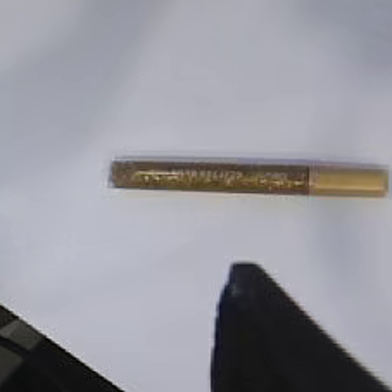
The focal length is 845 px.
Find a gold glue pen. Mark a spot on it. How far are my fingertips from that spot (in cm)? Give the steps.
Where the fingertips would meet: at (79, 289), depth ≈ 12.1 cm
Gold glue pen: at (249, 176), depth ≈ 39.5 cm
Forward = object depth − fingertip depth = 39.5 − 12.1 = 27.4 cm
Right of the fingertips ≈ 7.7 cm
Down from the fingertips ≈ 0.5 cm
Distance = √(forward² + right² + down²) = √(27.4² + 7.7² + 0.5²) = 28.5 cm
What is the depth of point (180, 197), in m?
0.42
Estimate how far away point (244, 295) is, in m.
0.11
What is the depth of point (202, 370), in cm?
40.6
